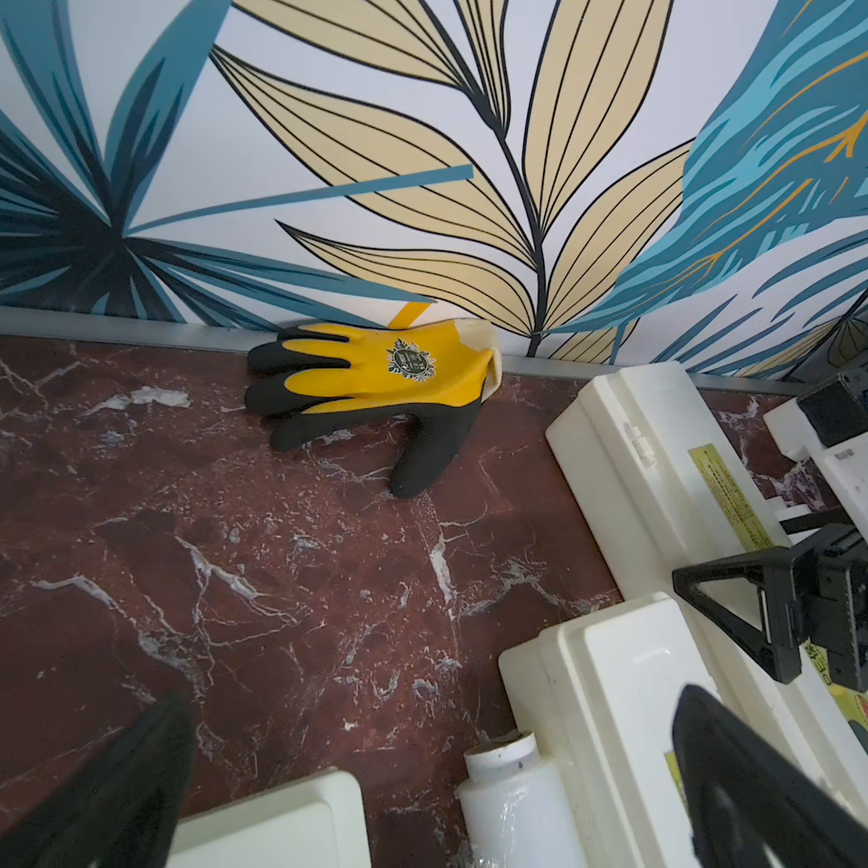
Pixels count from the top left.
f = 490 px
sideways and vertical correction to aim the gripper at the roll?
right by 1.7 inches, down by 6.7 inches
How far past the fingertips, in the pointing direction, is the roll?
2.7 inches
